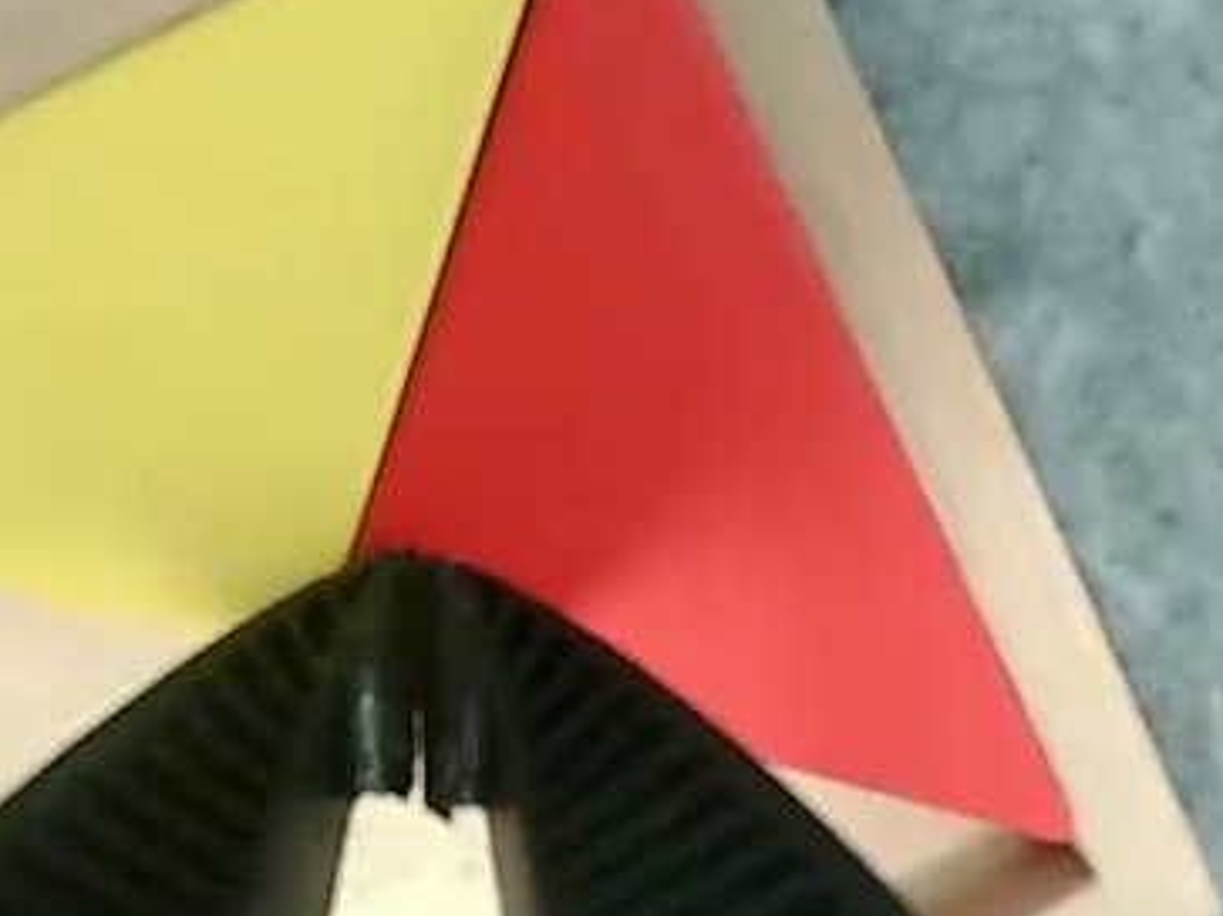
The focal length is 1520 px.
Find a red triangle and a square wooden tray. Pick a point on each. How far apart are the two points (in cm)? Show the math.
Red triangle: pixel (702, 409), depth ≈ 12.3 cm
Square wooden tray: pixel (820, 227), depth ≈ 12.3 cm
Gap in the image plane ≈ 1.8 cm
Depth gap = 12.3 - 12.3 = 0.0 cm
Total distance = sqrt(gap in the image plane^2 + depth gap^2) = sqrt(1.8^2 + 0.0^2) = 1.8 cm
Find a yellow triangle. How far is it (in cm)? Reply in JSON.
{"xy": [82, 324], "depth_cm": 11.6}
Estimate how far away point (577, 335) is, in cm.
12.1
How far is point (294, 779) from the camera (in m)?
0.096
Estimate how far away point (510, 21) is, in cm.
11.8
